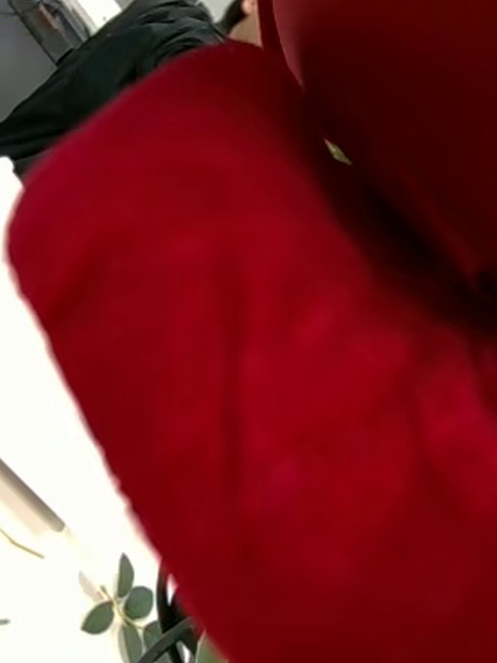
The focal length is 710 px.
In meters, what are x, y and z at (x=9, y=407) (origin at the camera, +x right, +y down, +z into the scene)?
(-0.250, 0.081, 0.733)

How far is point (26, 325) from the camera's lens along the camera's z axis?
864 mm

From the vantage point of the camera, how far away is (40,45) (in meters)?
4.714

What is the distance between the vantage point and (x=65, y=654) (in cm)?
59.2

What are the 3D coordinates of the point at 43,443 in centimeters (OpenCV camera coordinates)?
(-21.9, 12.1, 74.6)

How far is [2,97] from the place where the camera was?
354.7cm

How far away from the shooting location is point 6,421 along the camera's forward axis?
0.712 meters

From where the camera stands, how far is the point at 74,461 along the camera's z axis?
773 millimetres

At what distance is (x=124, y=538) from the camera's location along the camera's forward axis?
0.774m

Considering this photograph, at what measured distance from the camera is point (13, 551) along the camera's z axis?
0.617 metres

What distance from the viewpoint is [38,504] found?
68.6cm
